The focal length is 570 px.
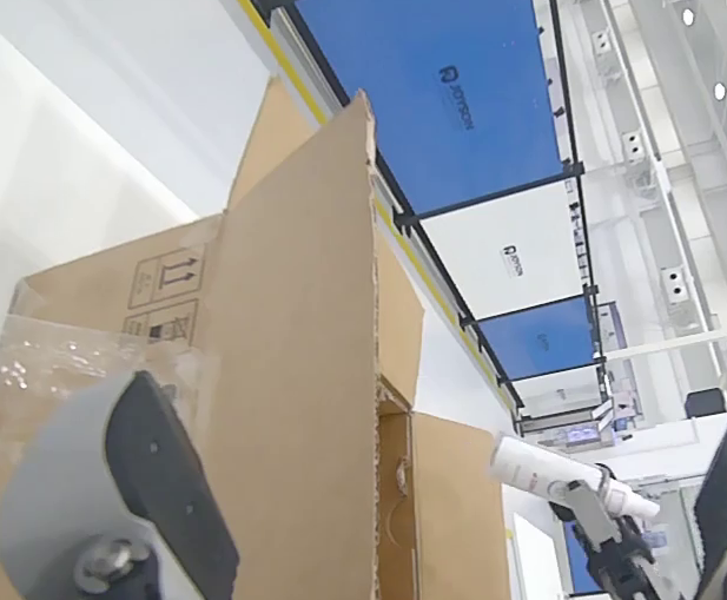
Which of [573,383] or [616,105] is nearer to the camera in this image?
[573,383]

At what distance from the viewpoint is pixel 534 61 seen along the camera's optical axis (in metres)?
2.629

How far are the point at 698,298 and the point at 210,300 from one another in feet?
23.013

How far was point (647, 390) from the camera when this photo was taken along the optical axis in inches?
236.35

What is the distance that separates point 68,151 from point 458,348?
13.026 feet

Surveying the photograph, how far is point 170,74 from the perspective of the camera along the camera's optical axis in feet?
5.869

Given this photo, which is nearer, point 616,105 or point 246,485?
point 246,485

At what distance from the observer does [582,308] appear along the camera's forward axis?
4.217 meters

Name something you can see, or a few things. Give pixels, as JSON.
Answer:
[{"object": "bottle", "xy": [557, 476]}]

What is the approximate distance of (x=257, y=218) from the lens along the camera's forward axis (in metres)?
0.281

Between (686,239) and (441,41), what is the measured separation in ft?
16.570

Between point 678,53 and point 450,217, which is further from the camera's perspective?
point 678,53

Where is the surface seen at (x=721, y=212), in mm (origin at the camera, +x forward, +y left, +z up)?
(6224, -4147, 1058)

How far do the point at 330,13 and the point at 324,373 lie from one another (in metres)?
2.586

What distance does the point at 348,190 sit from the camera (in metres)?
0.244

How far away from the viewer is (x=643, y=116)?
650.2 centimetres

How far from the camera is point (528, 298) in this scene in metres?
4.192

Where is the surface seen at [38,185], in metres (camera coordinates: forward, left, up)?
(0.438, 0.228, 0.079)
